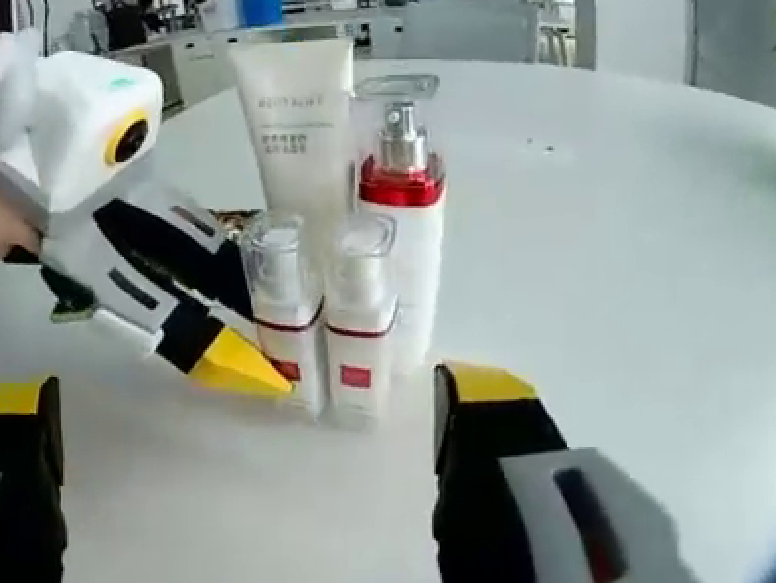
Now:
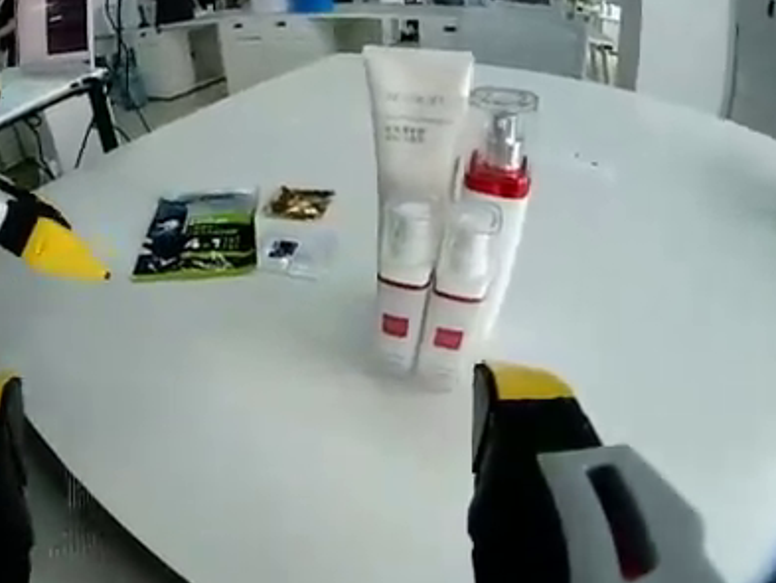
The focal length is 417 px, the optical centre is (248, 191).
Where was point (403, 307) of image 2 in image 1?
[291, 350]
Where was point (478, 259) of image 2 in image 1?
[373, 286]
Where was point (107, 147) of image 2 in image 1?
hidden
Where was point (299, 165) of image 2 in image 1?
[228, 184]
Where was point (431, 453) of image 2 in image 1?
[352, 502]
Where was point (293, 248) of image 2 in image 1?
hidden
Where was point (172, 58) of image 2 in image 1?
hidden
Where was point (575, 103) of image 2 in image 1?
[529, 89]
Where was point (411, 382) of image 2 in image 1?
[331, 420]
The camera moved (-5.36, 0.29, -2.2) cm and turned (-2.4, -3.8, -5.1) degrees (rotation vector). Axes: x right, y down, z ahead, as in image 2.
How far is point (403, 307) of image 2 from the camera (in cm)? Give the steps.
In image 1: (291, 350)
Lens distortion: too large to triangulate
Estimated depth ≈ 20.1 cm
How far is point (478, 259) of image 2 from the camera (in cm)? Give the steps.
In image 1: (373, 286)
Lens distortion: too large to triangulate
Estimated depth ≈ 17.0 cm
